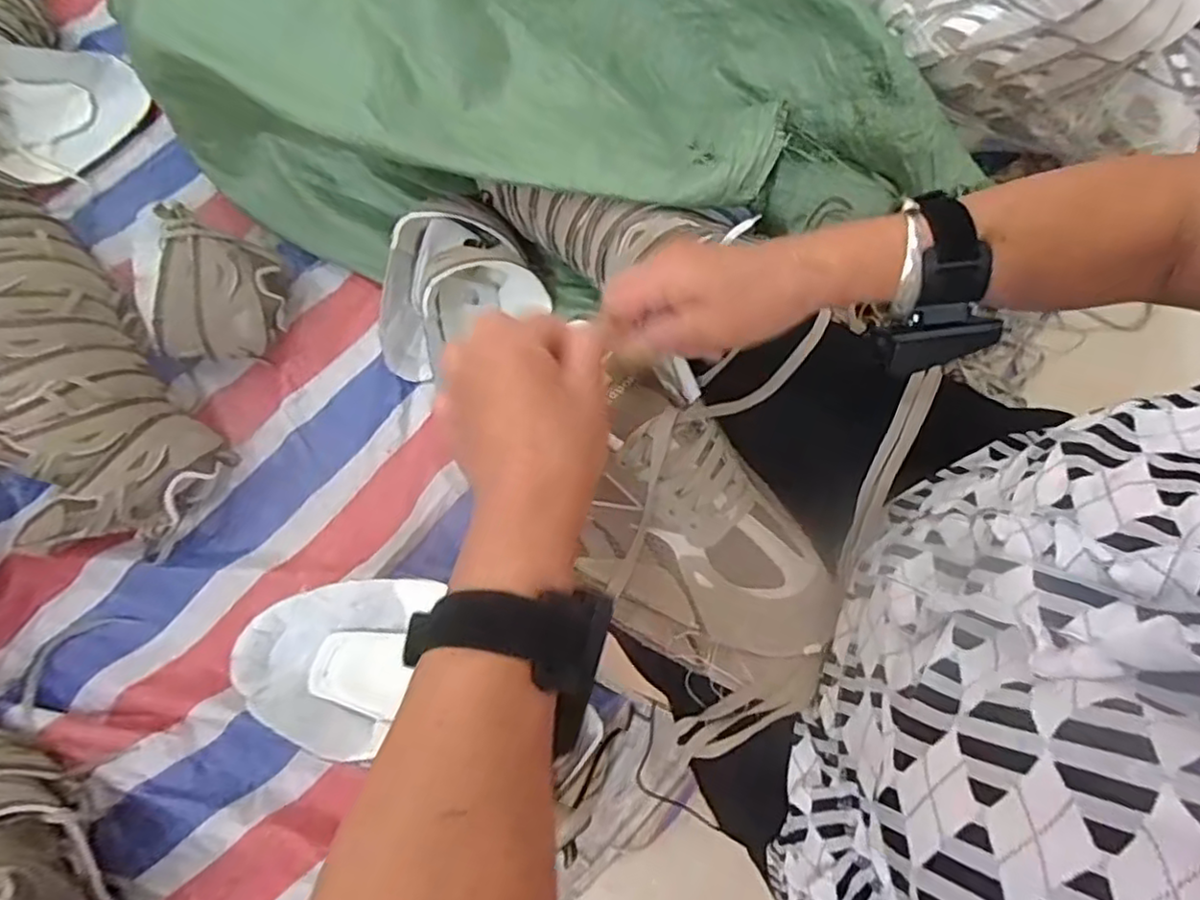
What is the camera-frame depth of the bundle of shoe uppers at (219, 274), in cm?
80.5
